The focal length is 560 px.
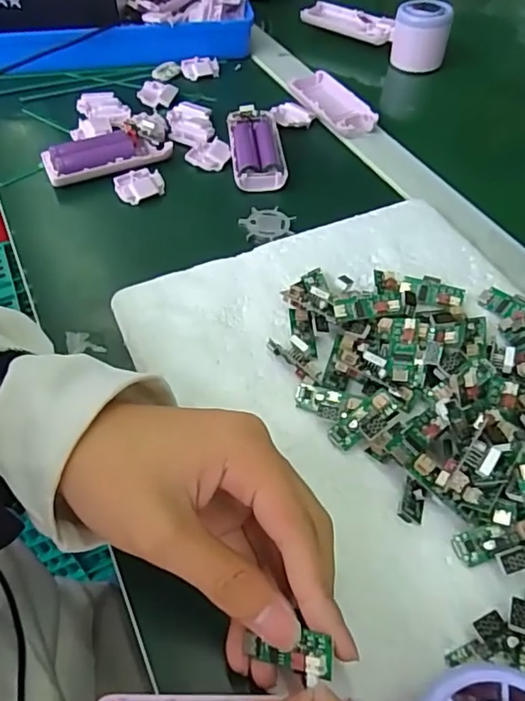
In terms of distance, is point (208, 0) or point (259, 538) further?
point (208, 0)

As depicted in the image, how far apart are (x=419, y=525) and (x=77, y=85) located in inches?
20.49

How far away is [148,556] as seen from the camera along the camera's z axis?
0.218 meters

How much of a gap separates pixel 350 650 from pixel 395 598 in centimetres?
5.1

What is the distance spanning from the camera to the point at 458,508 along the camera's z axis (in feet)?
0.881

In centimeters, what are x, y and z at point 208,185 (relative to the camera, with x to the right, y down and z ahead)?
(-4.7, -14.2, 46.2)

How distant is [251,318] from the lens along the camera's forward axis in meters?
0.354

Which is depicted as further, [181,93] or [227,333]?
[181,93]

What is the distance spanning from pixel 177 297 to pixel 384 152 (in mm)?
256

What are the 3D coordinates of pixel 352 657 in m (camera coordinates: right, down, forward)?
(0.032, 0.111, 0.209)

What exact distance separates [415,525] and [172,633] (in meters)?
0.127

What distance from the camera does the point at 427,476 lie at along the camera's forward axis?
0.894 ft

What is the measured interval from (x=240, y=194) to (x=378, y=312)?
0.183 m

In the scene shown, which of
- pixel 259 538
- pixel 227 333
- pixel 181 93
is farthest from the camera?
pixel 181 93

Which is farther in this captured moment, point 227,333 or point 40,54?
point 40,54

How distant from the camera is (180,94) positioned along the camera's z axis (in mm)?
530

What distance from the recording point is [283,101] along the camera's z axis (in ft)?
1.716

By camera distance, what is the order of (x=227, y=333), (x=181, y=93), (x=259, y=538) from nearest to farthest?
(x=259, y=538) → (x=227, y=333) → (x=181, y=93)

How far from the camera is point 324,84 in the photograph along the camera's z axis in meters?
0.550

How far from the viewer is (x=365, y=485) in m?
0.287

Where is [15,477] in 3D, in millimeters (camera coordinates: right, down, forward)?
(-108, 54, 239)

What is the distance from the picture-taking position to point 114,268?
18.57 inches

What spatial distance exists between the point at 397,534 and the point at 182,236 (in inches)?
11.60
